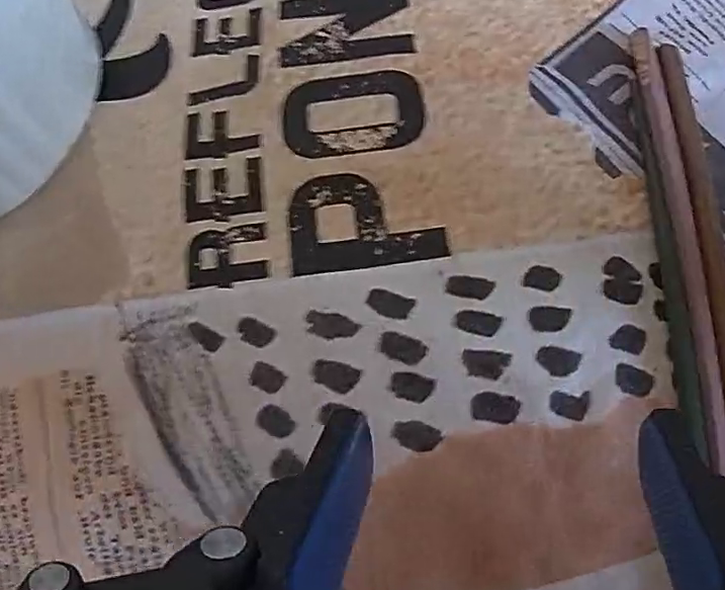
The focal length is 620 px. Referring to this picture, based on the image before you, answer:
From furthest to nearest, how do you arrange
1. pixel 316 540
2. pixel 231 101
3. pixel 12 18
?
pixel 231 101
pixel 12 18
pixel 316 540

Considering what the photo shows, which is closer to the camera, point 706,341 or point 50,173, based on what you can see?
point 706,341

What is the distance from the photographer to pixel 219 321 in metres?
0.158

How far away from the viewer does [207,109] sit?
0.572ft

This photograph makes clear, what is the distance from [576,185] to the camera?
0.528 feet

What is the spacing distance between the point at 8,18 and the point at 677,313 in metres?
0.187

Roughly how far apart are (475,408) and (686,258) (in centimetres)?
7.0

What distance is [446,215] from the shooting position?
6.33 inches

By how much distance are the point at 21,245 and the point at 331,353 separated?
101mm

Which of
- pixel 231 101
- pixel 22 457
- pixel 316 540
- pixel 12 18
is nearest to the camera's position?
pixel 316 540

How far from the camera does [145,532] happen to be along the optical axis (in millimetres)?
145

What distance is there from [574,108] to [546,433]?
0.305ft

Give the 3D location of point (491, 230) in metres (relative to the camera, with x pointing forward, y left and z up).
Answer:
(0.159, -0.034, 0.017)

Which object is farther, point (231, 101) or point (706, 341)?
point (231, 101)

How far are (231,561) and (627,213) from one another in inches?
5.28

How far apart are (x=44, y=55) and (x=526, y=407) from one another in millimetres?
157

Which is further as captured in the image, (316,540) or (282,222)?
(282,222)

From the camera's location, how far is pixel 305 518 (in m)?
0.089

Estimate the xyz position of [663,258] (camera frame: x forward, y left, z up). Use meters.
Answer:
(0.153, -0.080, 0.010)

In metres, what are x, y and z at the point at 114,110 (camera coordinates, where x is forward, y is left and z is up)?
(0.177, 0.079, 0.055)

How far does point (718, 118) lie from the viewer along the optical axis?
164 millimetres

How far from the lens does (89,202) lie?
0.169m

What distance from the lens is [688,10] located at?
0.578ft
